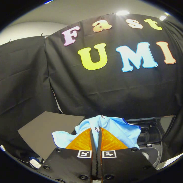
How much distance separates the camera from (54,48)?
0.920 m

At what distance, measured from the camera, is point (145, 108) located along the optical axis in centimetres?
72.3

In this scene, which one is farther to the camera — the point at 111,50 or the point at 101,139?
the point at 111,50

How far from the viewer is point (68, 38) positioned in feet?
2.758

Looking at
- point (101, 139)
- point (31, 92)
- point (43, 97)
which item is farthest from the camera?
point (43, 97)

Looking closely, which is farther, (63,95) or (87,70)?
(63,95)

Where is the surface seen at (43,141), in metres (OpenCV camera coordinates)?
(-0.194, 0.216, 0.225)

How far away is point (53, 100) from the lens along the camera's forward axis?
1021mm

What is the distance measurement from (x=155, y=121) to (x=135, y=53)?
2.275 feet

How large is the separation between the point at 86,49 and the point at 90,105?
29.71 inches

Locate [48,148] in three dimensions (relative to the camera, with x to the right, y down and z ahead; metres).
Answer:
(-0.156, 0.221, 0.188)

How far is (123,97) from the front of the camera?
2.609 ft

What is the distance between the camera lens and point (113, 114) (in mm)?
896

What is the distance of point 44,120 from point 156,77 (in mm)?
979

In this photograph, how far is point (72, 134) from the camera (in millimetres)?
275

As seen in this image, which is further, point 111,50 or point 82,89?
point 82,89

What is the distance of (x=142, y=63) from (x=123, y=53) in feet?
0.680

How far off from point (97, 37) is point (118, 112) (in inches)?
39.42

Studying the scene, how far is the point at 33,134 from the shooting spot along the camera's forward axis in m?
0.265

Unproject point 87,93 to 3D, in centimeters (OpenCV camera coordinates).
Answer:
(-4.3, 3.2, 95.9)

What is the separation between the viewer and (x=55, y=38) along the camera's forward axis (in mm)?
877

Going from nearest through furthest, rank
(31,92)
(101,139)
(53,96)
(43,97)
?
(101,139)
(31,92)
(43,97)
(53,96)

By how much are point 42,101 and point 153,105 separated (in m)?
1.273
